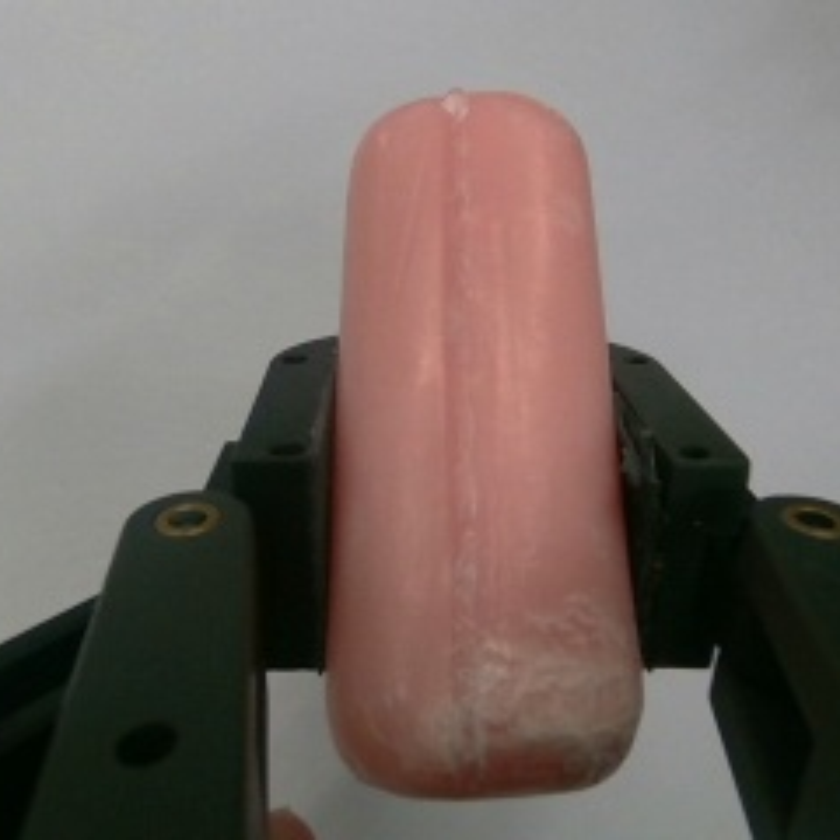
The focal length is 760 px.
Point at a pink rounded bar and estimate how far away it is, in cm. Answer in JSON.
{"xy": [484, 656], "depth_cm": 7.4}
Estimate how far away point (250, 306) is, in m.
0.20
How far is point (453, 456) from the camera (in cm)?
8.2
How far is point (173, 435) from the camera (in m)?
0.18
